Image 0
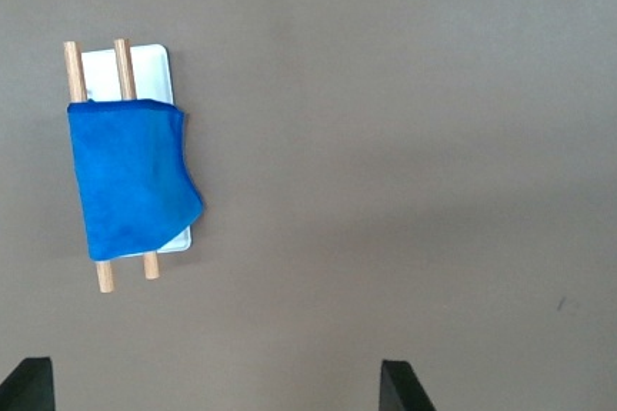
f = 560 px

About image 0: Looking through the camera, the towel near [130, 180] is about 537 millimeters away.
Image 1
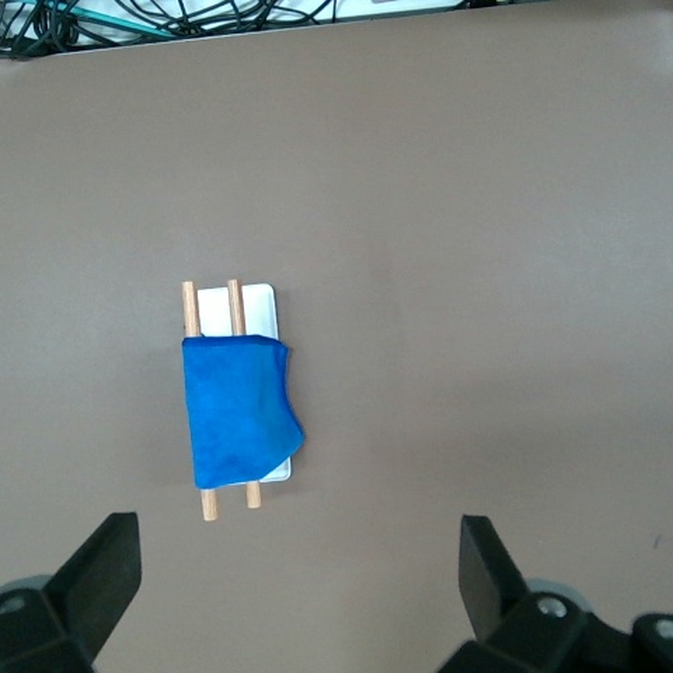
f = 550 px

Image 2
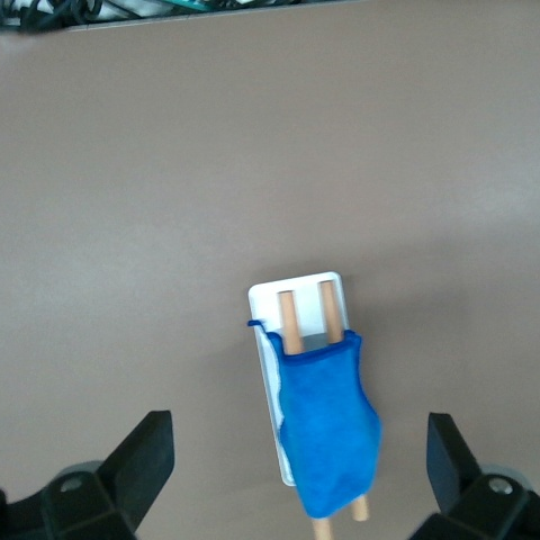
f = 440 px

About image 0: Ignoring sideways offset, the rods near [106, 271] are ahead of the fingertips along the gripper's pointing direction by 379 millimeters.
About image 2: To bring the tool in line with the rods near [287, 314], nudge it left.
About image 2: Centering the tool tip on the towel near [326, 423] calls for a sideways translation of 9 millimeters to the right.
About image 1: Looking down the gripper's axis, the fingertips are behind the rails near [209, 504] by 375 millimeters.
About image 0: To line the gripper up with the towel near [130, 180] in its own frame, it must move 33 millimeters up.
